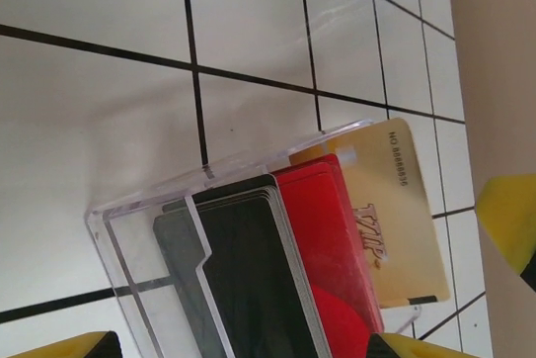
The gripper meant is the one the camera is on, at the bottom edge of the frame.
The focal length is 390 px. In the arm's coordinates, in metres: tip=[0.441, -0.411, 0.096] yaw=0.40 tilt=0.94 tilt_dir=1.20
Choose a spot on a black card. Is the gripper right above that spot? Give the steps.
Black card: at (250, 295)
Spot straight below the gripper: (98, 319)
Error right in the image ~ 0.037 m
Error up in the image ~ 0.010 m
Image right, in the arm's axes = (cos(yaw), sin(yaw)) = (cos(0.40), sin(0.40)) = (0.921, 0.389)
Image up, in the arm's axes = (-sin(yaw), cos(yaw)) = (-0.389, 0.921)
Move = error right * image right + error up * image up = 0.037 * (0.921, 0.389) + 0.010 * (-0.389, 0.921) = (0.030, 0.024) m
Target = tip + move = (0.441, -0.411) + (0.030, 0.024) = (0.471, -0.387) m
Length of the move = sqrt(0.030**2 + 0.024**2) = 0.038 m
Lined up (within 0.02 m)? 0.038 >= 0.02, so no
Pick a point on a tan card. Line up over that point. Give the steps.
Tan card: at (403, 216)
Spot straight below the gripper: (98, 319)
Error right in the image ~ 0.110 m
Error up in the image ~ 0.045 m
Image right, in the arm's axes = (cos(yaw), sin(yaw)) = (cos(0.40), sin(0.40)) = (0.921, 0.389)
Image up, in the arm's axes = (-sin(yaw), cos(yaw)) = (-0.389, 0.921)
Move = error right * image right + error up * image up = 0.110 * (0.921, 0.389) + 0.045 * (-0.389, 0.921) = (0.084, 0.084) m
Target = tip + move = (0.441, -0.411) + (0.084, 0.084) = (0.525, -0.327) m
Length of the move = sqrt(0.084**2 + 0.084**2) = 0.119 m
Lined up already (within 0.02 m)? 0.119 >= 0.02, so no
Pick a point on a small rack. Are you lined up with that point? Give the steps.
Small rack: at (136, 265)
Spot straight below the gripper: (98, 319)
Error right in the image ~ 0.015 m
Error up in the image ~ 0.022 m
Image right, in the arm's axes = (cos(yaw), sin(yaw)) = (cos(0.40), sin(0.40)) = (0.921, 0.389)
Image up, in the arm's axes = (-sin(yaw), cos(yaw)) = (-0.389, 0.921)
Move = error right * image right + error up * image up = 0.015 * (0.921, 0.389) + 0.022 * (-0.389, 0.921) = (0.005, 0.026) m
Target = tip + move = (0.441, -0.411) + (0.005, 0.026) = (0.446, -0.385) m
Length of the move = sqrt(0.005**2 + 0.026**2) = 0.026 m
Lined up (within 0.02 m)? 0.026 >= 0.02, so no
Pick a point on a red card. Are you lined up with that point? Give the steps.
Red card: at (334, 245)
Spot straight below the gripper: (98, 319)
Error right in the image ~ 0.070 m
Error up in the image ~ 0.030 m
Image right, in the arm's axes = (cos(yaw), sin(yaw)) = (cos(0.40), sin(0.40)) = (0.921, 0.389)
Image up, in the arm's axes = (-sin(yaw), cos(yaw)) = (-0.389, 0.921)
Move = error right * image right + error up * image up = 0.070 * (0.921, 0.389) + 0.030 * (-0.389, 0.921) = (0.053, 0.055) m
Target = tip + move = (0.441, -0.411) + (0.053, 0.055) = (0.494, -0.356) m
Length of the move = sqrt(0.053**2 + 0.055**2) = 0.076 m
Lined up (within 0.02 m)? 0.076 >= 0.02, so no
